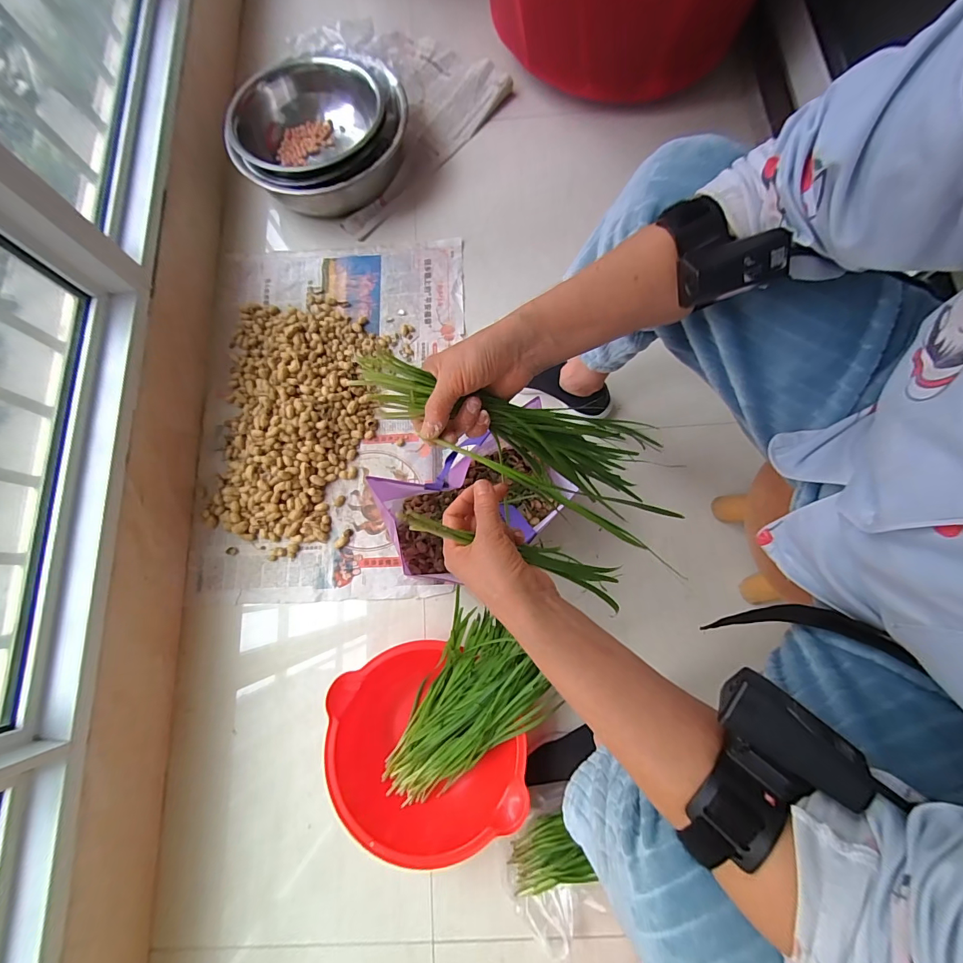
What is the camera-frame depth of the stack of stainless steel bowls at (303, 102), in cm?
87.6
